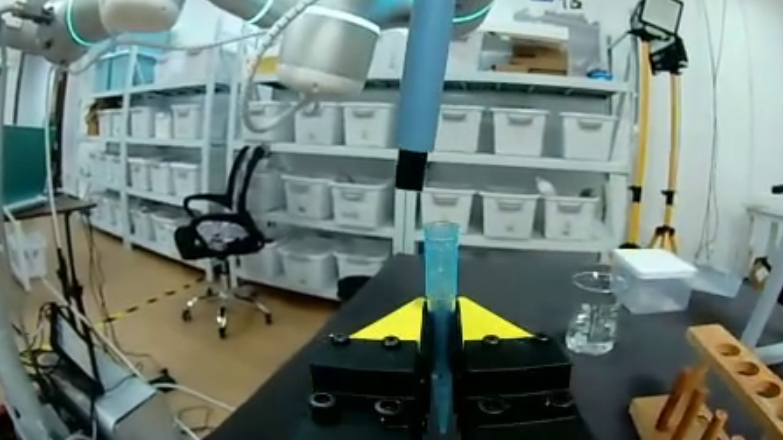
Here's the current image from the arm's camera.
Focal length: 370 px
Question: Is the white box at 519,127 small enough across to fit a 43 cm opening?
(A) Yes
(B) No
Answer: (A) Yes

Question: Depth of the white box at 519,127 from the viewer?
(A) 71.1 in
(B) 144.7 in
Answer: (A) 71.1 in

